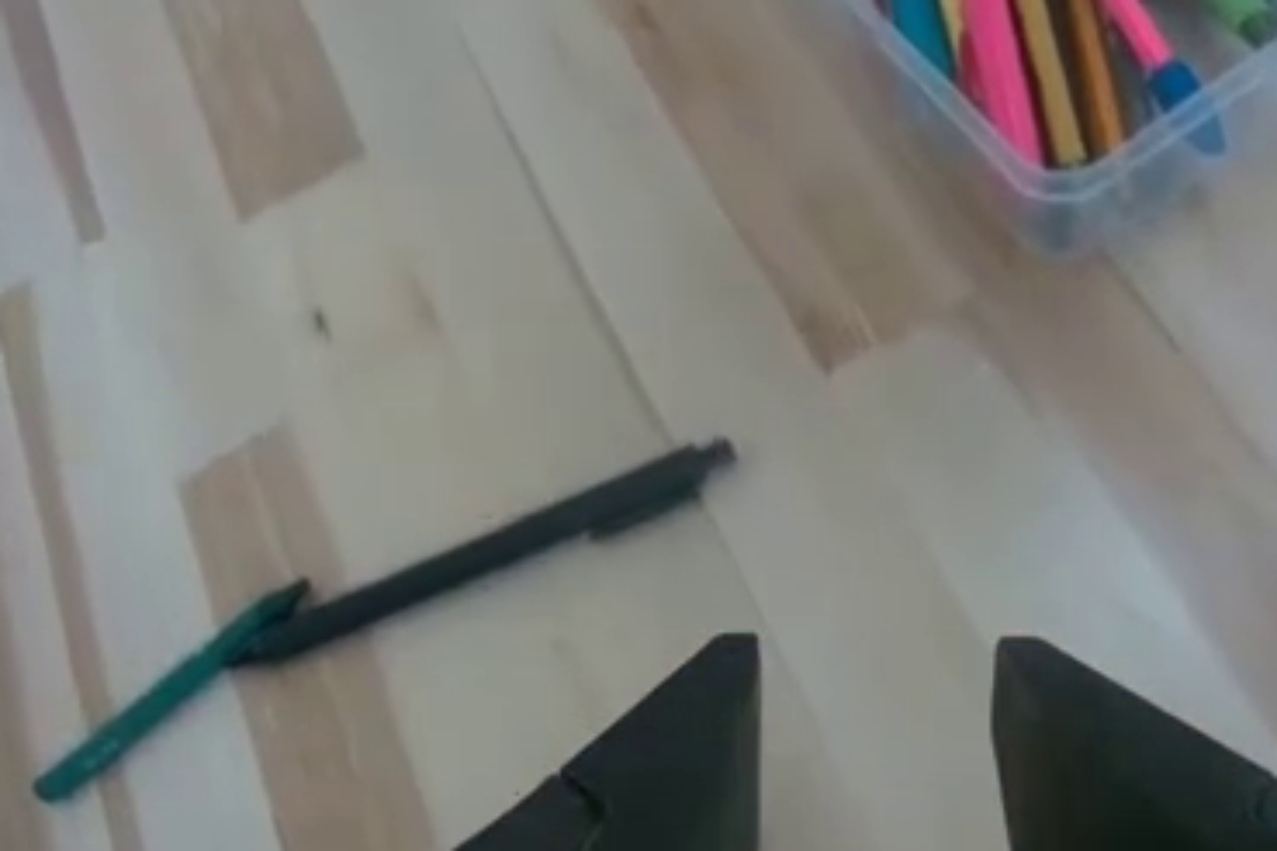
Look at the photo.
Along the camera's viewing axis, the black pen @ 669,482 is 29.2 cm out.
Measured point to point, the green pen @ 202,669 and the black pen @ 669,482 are 13.6 cm apart.
